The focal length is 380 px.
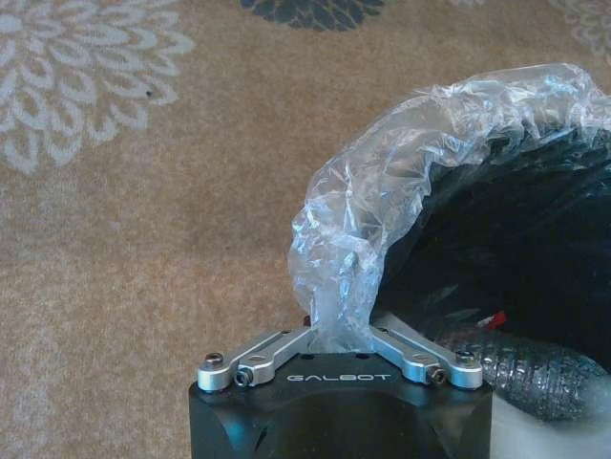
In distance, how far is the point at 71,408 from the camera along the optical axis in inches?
14.25

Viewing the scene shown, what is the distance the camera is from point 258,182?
0.499 m

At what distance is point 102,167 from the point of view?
0.453m

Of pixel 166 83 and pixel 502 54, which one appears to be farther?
pixel 502 54

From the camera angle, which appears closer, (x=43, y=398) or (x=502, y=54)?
(x=43, y=398)

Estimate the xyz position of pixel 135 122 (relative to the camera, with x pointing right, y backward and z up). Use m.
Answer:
(-0.223, -0.484, 0.145)

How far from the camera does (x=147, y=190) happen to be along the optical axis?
1.499ft

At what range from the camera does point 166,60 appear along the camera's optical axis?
530mm

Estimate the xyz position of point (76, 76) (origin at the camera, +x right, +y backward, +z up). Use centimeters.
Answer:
(-30.1, -48.7, 20.6)

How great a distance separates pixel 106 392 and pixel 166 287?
118 mm

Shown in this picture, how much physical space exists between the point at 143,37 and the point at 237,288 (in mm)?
388

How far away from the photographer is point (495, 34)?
744 millimetres

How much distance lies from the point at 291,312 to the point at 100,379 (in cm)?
21.1

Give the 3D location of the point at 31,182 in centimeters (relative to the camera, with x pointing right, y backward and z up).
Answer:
(-31.6, -42.6, 6.0)

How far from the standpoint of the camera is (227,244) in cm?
45.9

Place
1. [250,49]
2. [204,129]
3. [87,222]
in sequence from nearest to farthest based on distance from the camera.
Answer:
[87,222] < [204,129] < [250,49]

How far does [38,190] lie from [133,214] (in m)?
0.106

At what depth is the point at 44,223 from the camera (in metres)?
0.415

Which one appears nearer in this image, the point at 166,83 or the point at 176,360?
the point at 176,360

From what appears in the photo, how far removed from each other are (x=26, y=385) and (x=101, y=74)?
385 millimetres

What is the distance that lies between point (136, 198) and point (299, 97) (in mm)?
278

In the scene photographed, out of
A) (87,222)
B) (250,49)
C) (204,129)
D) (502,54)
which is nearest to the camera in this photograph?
(87,222)

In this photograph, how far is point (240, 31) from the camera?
583 mm
